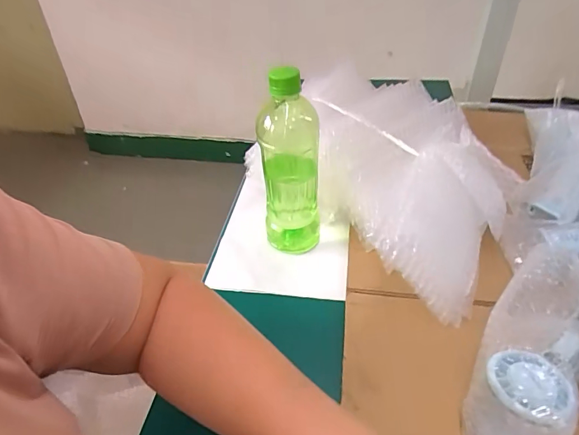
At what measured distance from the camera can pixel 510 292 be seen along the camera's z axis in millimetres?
360

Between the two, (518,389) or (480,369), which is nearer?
(518,389)

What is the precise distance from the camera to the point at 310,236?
0.491 m

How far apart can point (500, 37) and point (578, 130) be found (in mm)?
214

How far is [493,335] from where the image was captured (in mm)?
334

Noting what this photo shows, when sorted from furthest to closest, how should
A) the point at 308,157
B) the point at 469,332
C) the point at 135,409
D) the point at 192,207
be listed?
1. the point at 192,207
2. the point at 135,409
3. the point at 308,157
4. the point at 469,332

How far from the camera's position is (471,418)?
30.9 centimetres

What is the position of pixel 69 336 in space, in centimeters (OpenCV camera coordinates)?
(-13.5, 7.3, 25.5)

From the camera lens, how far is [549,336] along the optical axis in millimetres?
336

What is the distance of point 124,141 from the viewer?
164.8 centimetres

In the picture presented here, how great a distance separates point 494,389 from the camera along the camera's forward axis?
0.289 meters

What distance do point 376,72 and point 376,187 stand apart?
468mm

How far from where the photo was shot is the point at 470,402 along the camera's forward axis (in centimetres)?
30.8

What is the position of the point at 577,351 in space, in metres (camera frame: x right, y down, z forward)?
(0.222, 0.104, 0.324)

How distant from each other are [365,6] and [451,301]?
0.398m

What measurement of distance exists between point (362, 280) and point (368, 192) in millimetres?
94

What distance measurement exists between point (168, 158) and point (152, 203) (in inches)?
9.09

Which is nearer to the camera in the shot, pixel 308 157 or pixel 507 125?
pixel 308 157

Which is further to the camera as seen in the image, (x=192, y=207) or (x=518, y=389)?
(x=192, y=207)

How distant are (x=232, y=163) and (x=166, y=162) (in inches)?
10.78

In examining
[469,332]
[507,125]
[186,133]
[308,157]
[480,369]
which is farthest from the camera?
[186,133]

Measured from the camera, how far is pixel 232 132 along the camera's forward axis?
150.5 cm

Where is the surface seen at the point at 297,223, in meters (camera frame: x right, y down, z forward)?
(0.008, 0.007, 0.478)
